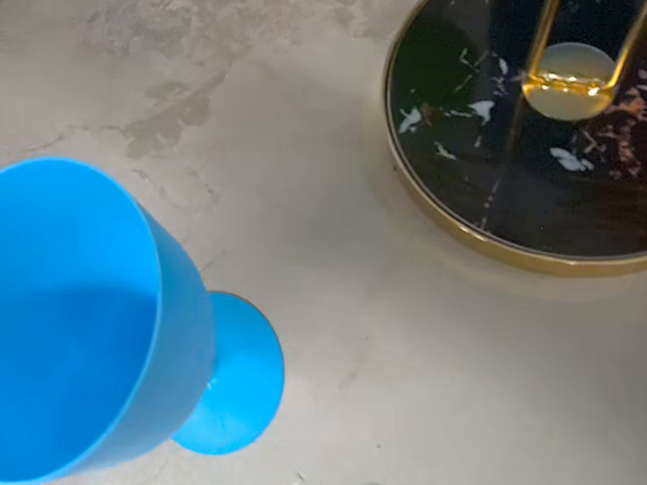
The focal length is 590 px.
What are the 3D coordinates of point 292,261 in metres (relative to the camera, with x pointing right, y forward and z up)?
(-0.018, 0.313, -0.009)

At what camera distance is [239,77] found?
345mm

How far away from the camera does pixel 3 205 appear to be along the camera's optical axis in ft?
0.54

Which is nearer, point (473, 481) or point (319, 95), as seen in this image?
point (473, 481)

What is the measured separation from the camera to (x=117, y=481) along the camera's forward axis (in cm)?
29.4

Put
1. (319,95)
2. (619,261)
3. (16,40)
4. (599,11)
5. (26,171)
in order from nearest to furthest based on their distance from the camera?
(26,171), (619,261), (599,11), (319,95), (16,40)

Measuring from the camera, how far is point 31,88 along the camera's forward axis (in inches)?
14.44

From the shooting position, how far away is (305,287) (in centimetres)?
30.9

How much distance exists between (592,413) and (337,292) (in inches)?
4.26

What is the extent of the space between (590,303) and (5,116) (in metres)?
0.35

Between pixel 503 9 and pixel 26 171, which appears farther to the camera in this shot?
pixel 503 9

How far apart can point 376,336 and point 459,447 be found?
5.3cm

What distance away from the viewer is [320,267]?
31.1 cm

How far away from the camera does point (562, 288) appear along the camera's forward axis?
0.970 feet

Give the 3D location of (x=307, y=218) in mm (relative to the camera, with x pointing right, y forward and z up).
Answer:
(-10, 318, 12)

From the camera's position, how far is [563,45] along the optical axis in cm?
30.2

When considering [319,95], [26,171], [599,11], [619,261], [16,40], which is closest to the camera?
[26,171]

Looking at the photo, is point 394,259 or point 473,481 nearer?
point 473,481

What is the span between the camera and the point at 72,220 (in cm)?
18.1

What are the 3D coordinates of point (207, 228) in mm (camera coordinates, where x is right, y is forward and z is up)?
(-65, 323, 7)

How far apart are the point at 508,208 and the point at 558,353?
0.196 ft

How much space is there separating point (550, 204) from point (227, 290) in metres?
0.15

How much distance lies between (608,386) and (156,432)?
19.6 cm
